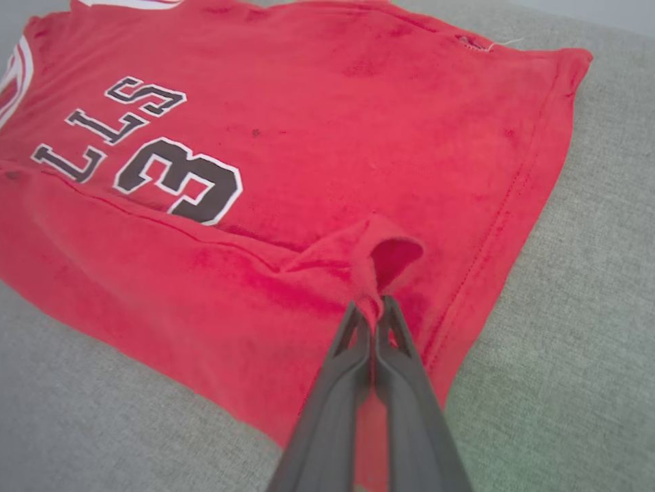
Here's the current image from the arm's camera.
Next, the distance between the point at 74,404 and the point at 462,298.
1. 42.3cm
2. 19.3cm

2. 19.3cm

Distance, the point at 147,184 to the point at 336,218?
1. 11.6cm
2. 19.9cm
3. 6.8cm
4. 4.0cm

1. 11.6cm

Does the point at 48,388 fall at a range of less than 11cm from the camera?
1. No
2. Yes

1. No

Roughly how far is the point at 604,51 from the point at 48,388 in the actual scene?
1. 18.4cm
2. 37.9cm

2. 37.9cm

Which of the point at 462,298 and the point at 147,184 is at the front, depth-wise?
1. the point at 462,298
2. the point at 147,184

1. the point at 462,298

Is the point at 336,218 nearer the camera than the point at 604,51, or is it the reverse?
1. the point at 336,218
2. the point at 604,51

1. the point at 336,218

How far away from the viewer does the point at 74,404 sit?
1. 10.5cm
2. 17.6cm

2. 17.6cm

Compute the depth of the point at 635,156 in camera coordinates.
1. 15.6cm
2. 30.5cm

1. 15.6cm

